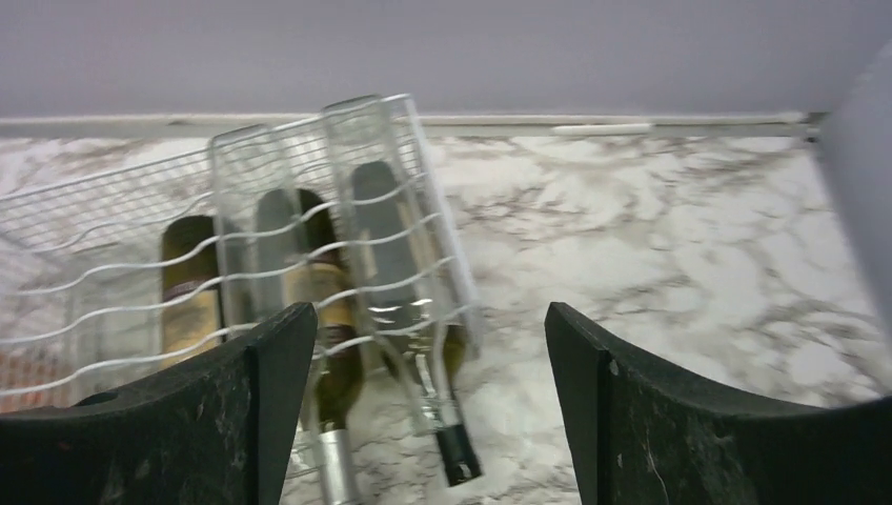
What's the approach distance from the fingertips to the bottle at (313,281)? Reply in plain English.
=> About 0.130 m.
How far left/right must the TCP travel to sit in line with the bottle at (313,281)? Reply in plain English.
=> About 0.098 m left, I think.
